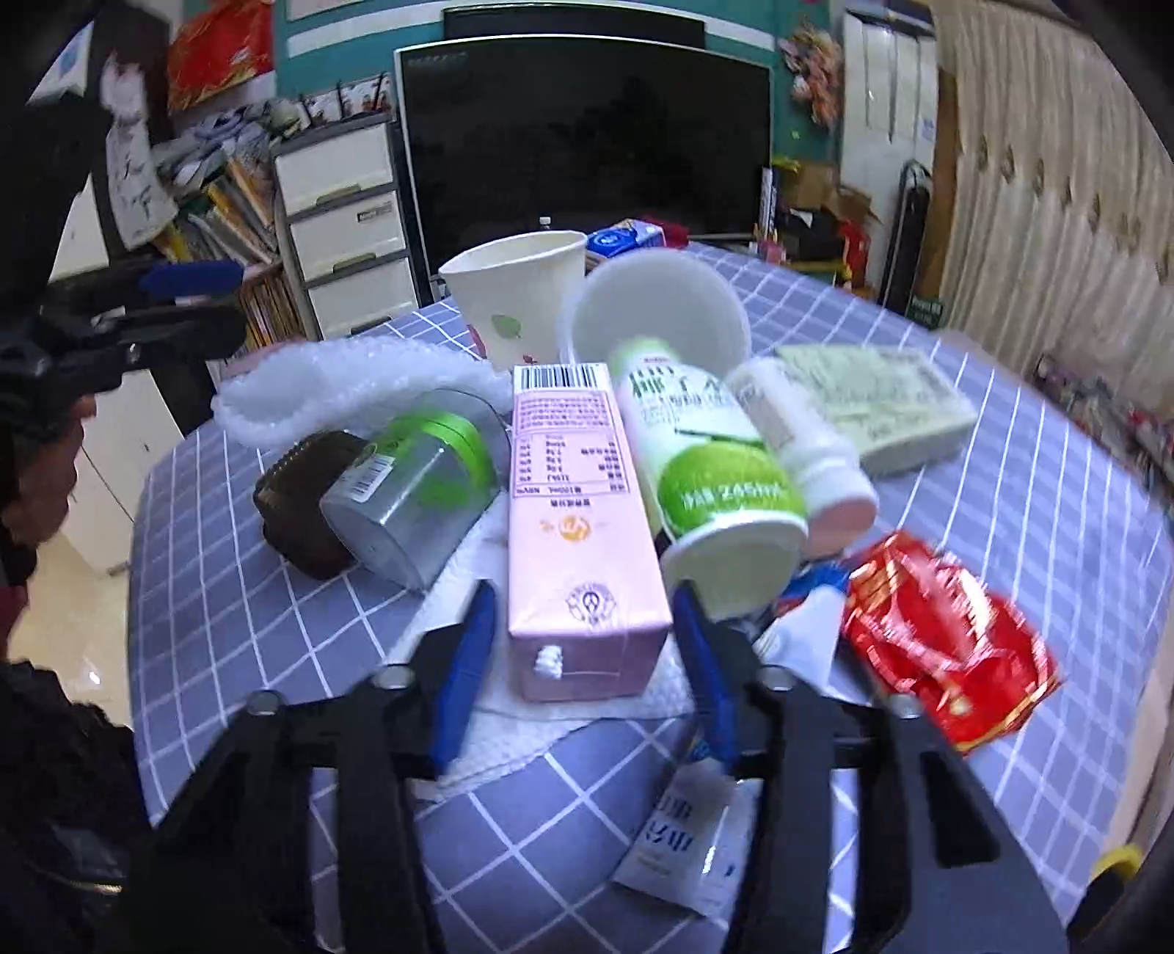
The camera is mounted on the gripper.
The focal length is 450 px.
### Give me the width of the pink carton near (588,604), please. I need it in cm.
3.6 centimetres

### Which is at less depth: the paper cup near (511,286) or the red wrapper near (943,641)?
The red wrapper

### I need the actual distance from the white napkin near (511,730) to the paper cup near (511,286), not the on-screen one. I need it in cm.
17.9 centimetres

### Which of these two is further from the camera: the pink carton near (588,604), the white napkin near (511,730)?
The white napkin

